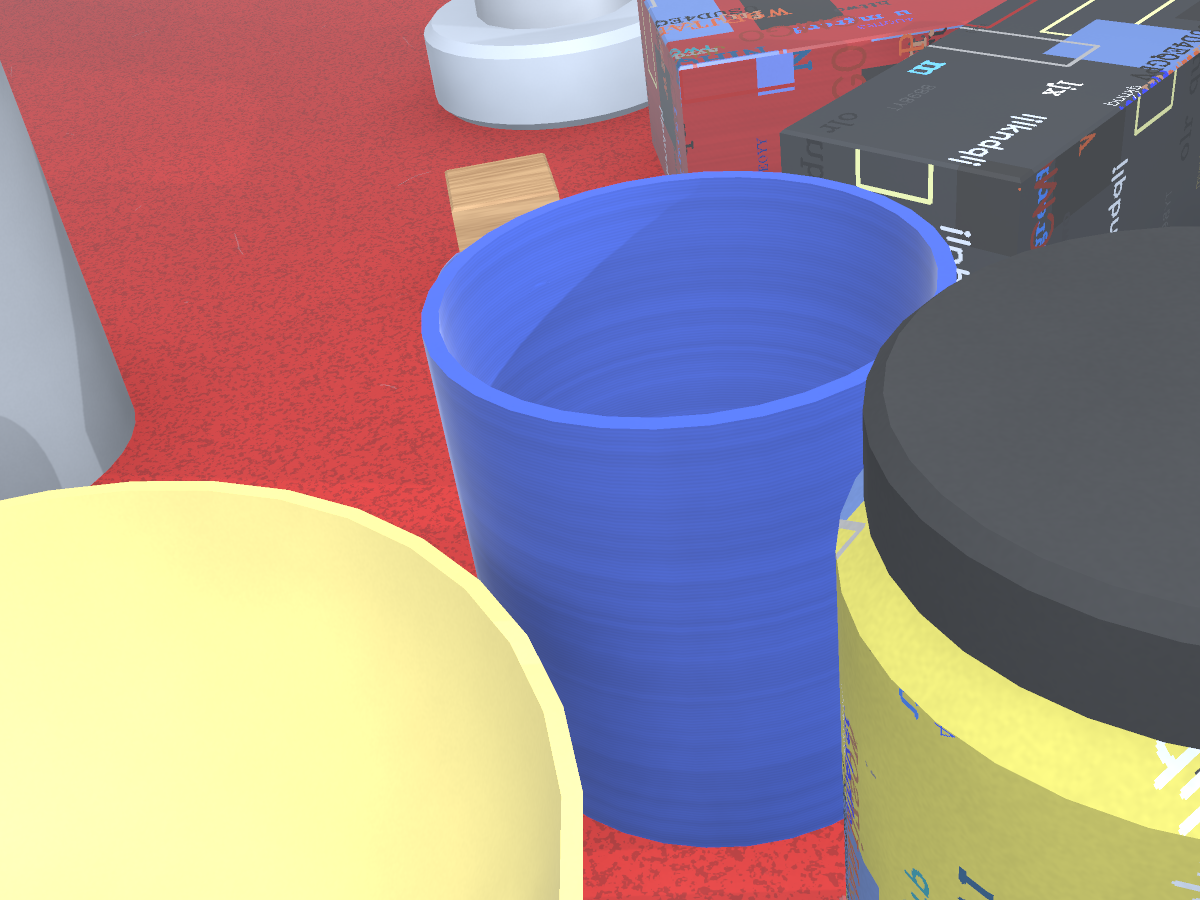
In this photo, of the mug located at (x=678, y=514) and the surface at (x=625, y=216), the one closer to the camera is the mug located at (x=678, y=514).
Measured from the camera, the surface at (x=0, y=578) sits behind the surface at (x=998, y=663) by 14.5 cm.
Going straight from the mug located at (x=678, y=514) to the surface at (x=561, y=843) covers 5.1 cm.
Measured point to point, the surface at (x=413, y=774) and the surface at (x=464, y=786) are 1.5 cm apart.
